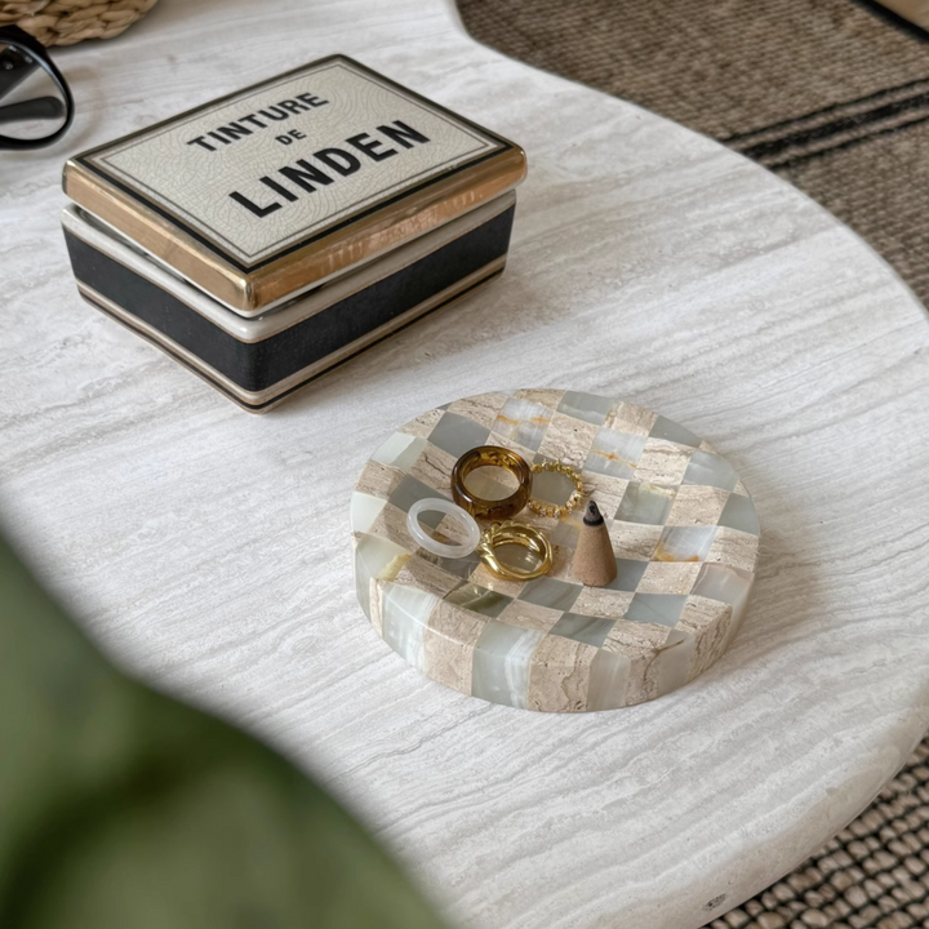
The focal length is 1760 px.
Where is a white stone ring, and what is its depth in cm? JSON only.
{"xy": [448, 511], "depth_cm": 53.4}
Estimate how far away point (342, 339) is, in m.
0.59
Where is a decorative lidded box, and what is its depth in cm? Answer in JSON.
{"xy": [288, 222], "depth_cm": 55.9}
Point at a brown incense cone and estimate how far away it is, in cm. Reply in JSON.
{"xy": [594, 551], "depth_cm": 51.0}
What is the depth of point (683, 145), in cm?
72.2
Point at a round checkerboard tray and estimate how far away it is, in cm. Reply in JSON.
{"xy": [556, 610], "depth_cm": 51.2}
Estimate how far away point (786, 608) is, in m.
0.53
